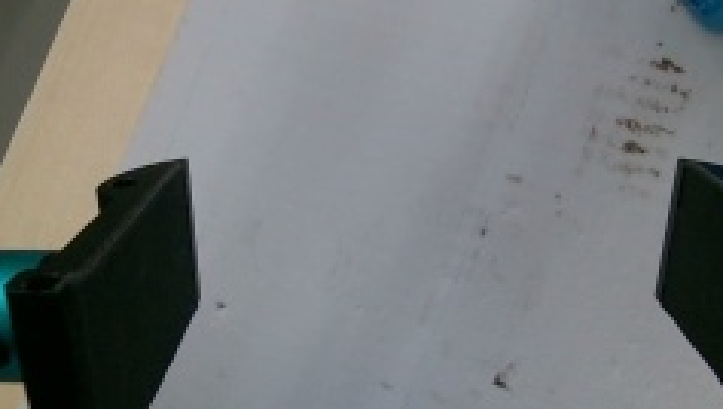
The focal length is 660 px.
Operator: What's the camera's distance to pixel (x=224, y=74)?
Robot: Around 380 mm.
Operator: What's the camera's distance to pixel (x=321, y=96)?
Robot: Around 367 mm.
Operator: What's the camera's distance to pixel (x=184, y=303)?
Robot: Around 107 mm.
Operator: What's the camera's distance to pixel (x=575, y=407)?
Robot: Around 326 mm.
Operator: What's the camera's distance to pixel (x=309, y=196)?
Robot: Around 363 mm.
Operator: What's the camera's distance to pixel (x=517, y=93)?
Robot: Around 345 mm.
